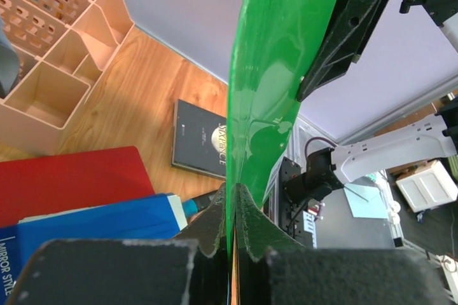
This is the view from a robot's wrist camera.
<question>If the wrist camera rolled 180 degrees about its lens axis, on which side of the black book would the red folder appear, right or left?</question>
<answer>right</answer>
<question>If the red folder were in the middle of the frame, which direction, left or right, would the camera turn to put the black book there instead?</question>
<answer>right</answer>
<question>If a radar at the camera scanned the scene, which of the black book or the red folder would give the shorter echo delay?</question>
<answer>the red folder</answer>
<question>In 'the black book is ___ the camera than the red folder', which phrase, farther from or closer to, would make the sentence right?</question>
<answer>farther from</answer>
